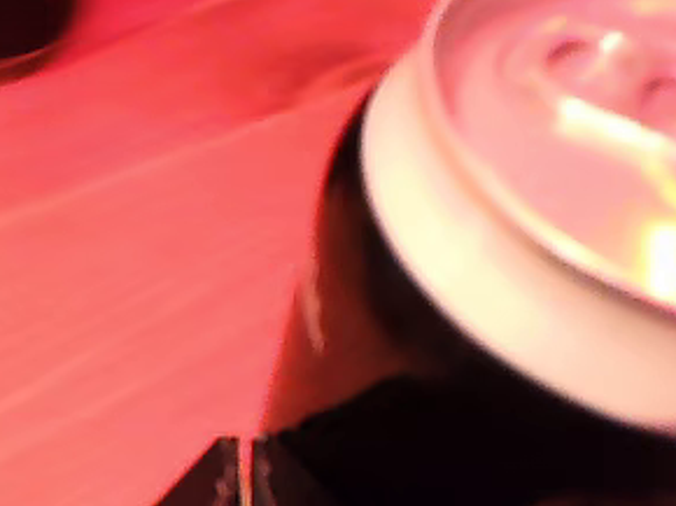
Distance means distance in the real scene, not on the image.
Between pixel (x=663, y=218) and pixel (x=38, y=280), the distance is 0.155 metres.
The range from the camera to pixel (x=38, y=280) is 0.217 metres.
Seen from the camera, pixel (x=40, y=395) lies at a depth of 0.199 metres.
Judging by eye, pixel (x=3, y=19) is 0.240 metres from the camera.
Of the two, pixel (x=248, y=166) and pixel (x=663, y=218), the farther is pixel (x=248, y=166).
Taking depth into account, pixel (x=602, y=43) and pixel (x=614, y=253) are 0.026 metres apart.
